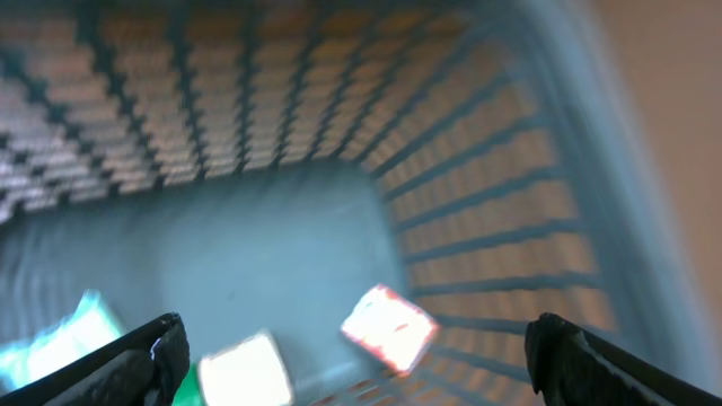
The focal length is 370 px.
The small red-and-white packet has a width of 3.2 in.
